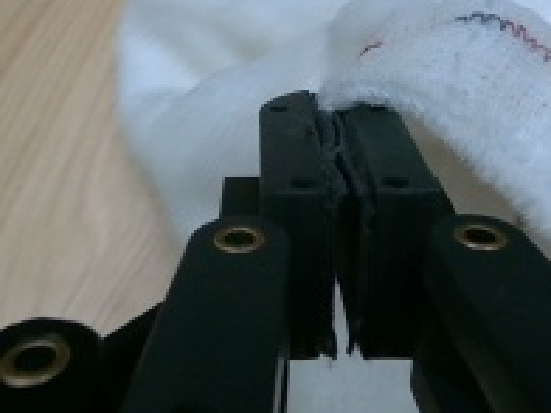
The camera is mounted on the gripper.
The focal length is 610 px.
Measured from the camera, the spot at (271, 299) is 3 in away.
From the spot at (406, 276) to the spot at (96, 318) it is 4 in.
From the viewpoint, the spot at (355, 389) is farther than the spot at (237, 293) by approximately 3 in.
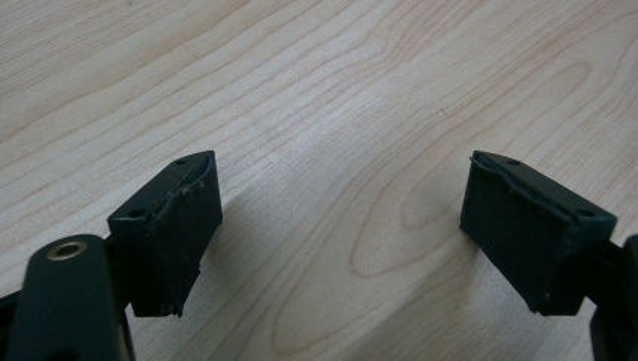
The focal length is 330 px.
Measured from the camera, the spot at (133, 142) is 4 in away.
From the spot at (483, 110) to the spot at (110, 166) it is 5 in.
